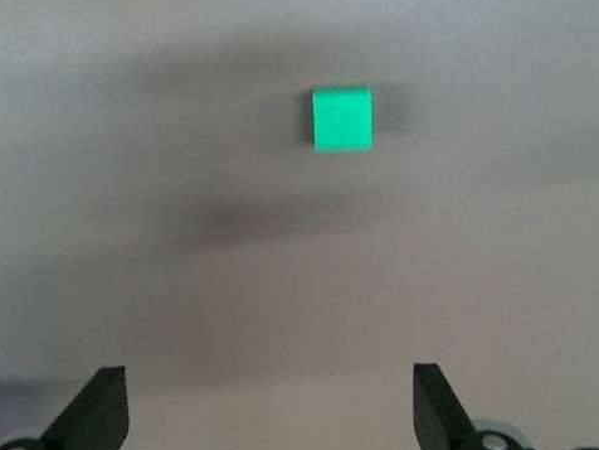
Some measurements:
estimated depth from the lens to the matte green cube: 300 millimeters.
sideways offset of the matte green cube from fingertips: 37 millimeters to the right.
